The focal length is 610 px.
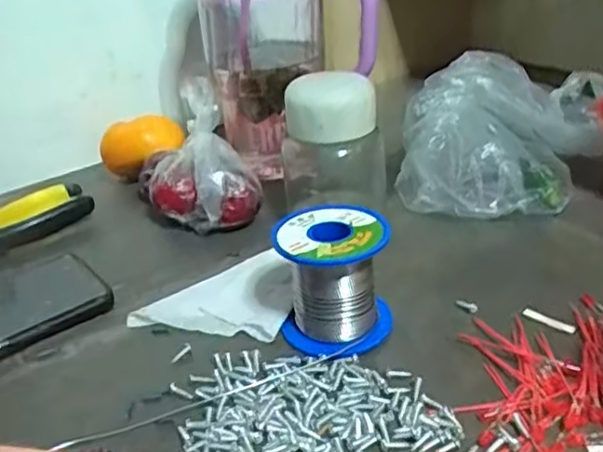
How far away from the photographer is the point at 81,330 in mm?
365

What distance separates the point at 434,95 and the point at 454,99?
0.017 metres

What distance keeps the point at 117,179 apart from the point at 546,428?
41.4cm

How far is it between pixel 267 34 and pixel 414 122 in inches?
6.04

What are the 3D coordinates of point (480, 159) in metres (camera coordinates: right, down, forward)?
(0.142, -0.053, 0.484)

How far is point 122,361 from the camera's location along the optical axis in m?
0.344

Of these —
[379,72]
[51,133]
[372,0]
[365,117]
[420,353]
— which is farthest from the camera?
[379,72]

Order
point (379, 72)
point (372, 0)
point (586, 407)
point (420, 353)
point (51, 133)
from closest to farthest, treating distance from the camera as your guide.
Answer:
point (586, 407) → point (420, 353) → point (372, 0) → point (51, 133) → point (379, 72)

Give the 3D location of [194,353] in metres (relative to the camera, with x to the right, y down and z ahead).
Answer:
(-0.061, 0.074, 0.352)

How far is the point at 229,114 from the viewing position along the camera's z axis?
1.876 ft

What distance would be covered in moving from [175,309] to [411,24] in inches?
25.29

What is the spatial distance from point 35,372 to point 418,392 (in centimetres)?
21.3

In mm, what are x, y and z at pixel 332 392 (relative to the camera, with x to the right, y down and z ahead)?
(16, 86, 315)

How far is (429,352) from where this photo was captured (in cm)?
34.2

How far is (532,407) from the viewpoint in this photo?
0.297 meters

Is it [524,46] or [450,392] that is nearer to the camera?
[450,392]

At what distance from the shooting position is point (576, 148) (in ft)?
1.748

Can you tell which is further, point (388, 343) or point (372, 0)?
point (372, 0)

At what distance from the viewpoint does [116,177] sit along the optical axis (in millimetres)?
556

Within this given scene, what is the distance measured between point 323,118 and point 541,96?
0.229m

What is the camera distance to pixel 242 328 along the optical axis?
359 mm

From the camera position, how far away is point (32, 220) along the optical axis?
46.1 cm

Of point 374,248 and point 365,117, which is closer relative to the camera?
point 374,248
